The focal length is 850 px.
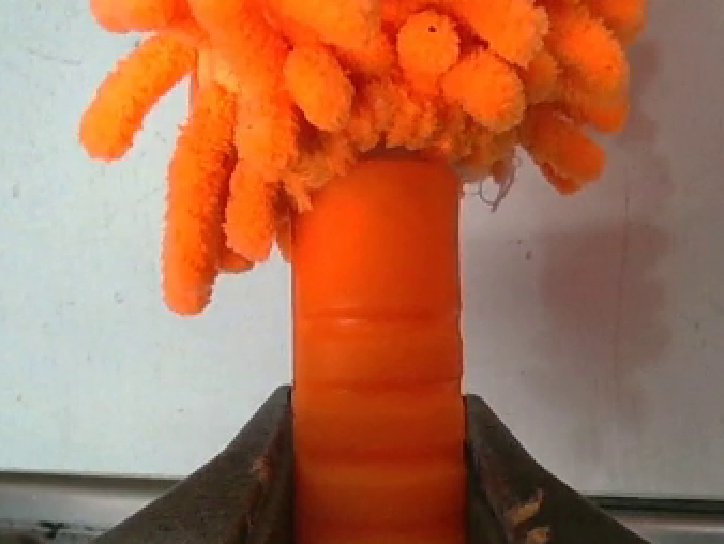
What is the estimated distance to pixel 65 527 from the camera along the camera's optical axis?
0.851ft

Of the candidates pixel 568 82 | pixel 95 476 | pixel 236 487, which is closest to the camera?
pixel 236 487

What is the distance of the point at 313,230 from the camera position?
114 mm

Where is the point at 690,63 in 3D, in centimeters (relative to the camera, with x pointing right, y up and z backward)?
(7.0, 4.4, -18.0)

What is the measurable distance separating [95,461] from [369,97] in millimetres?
184

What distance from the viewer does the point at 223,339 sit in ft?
0.763

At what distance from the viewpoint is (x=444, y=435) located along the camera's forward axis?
0.113 metres

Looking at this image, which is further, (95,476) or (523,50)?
(95,476)

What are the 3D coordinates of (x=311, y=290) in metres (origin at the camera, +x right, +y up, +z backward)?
(-0.007, -0.003, -0.115)

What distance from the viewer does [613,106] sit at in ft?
0.395

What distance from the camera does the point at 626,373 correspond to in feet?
0.603

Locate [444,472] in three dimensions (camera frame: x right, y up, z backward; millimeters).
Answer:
(11, -27, -112)

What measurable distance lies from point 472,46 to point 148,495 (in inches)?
7.13

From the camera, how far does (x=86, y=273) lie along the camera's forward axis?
255mm

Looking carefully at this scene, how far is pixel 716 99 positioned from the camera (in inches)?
6.98

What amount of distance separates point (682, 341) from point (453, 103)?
9.7cm

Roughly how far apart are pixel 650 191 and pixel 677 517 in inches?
2.80

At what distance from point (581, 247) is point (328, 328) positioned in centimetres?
9.5

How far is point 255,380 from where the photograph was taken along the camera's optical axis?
0.746ft

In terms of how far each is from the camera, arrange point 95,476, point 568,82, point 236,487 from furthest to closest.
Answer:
point 95,476 > point 568,82 > point 236,487

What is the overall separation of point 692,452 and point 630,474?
0.047ft

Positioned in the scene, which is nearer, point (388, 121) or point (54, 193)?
point (388, 121)

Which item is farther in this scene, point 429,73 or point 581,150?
point 581,150
